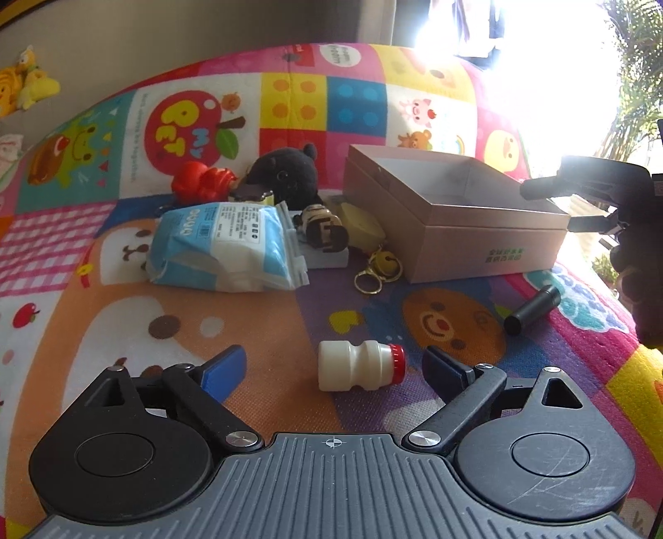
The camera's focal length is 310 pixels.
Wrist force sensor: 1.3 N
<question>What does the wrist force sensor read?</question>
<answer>1.3 N</answer>
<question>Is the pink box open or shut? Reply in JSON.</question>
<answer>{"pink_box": "open"}</answer>
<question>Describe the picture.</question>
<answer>A gripper faces a colourful cartoon-patterned cloth with a box, a blue and white packet, a small bottle and some toys and trinkets on it.</answer>
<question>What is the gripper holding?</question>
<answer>The gripper at the bottom of the view isn't holding anything.</answer>
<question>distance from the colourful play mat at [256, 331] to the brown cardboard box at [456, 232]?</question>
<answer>16.4 cm</answer>
